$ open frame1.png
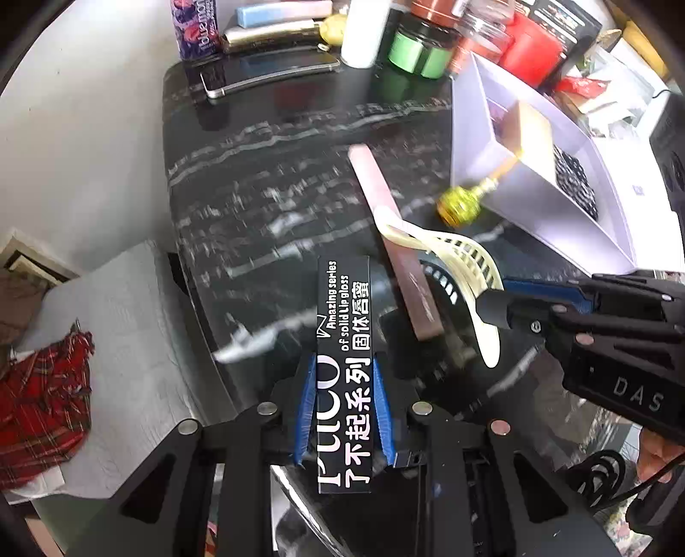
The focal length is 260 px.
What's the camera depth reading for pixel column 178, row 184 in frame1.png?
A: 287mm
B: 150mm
B

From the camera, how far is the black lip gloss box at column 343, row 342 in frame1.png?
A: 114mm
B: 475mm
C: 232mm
A

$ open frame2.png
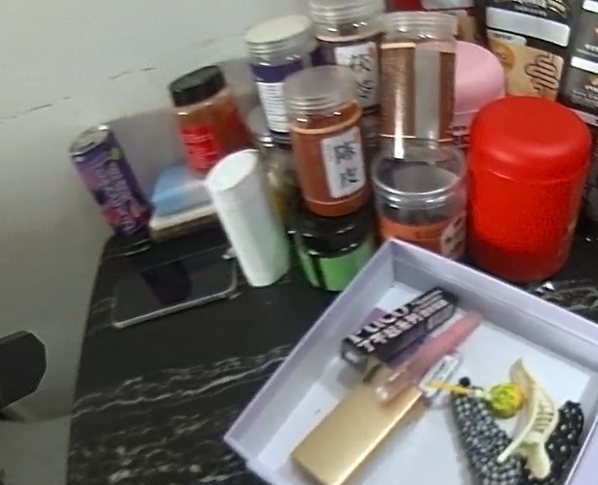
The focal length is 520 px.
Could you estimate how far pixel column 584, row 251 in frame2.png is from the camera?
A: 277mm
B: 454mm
B

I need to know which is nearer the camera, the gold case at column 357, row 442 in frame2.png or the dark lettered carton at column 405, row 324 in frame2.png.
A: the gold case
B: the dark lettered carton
A

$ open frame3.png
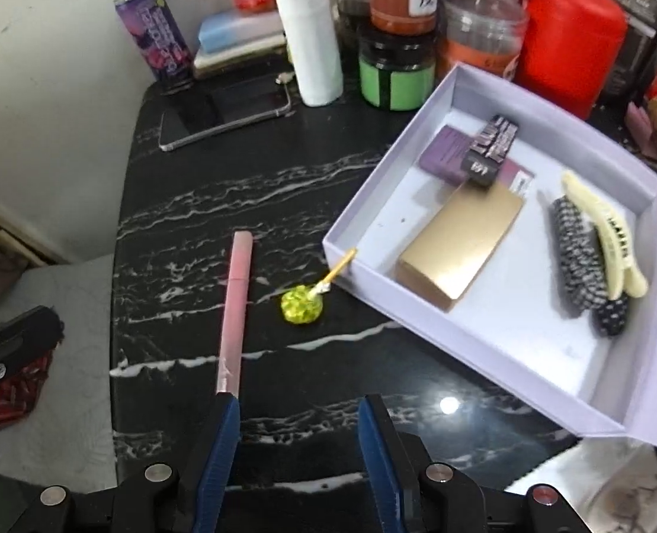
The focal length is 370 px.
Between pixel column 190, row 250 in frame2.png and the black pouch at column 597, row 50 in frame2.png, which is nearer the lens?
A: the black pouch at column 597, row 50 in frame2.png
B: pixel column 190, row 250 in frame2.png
A

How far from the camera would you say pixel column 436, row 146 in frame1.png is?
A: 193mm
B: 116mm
A

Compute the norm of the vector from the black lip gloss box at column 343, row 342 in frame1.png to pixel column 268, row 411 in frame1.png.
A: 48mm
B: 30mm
A

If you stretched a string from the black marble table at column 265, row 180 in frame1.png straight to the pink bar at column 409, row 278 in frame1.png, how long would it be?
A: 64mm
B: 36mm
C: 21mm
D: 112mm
D

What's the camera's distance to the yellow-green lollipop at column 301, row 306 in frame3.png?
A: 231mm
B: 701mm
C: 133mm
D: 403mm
A

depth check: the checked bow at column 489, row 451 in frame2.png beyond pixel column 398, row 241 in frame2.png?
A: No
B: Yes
A

